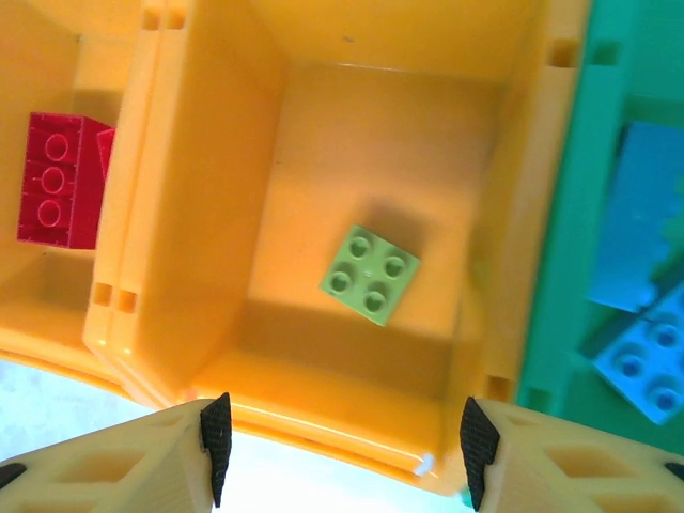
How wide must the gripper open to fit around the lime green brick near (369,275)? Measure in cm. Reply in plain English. 3.2 centimeters
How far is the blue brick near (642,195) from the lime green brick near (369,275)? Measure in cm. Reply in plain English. Around 10.1 centimeters, point to point.
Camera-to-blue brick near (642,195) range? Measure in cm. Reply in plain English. It's about 14.3 centimeters away.
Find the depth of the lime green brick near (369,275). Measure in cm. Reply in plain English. About 17.2 centimeters.
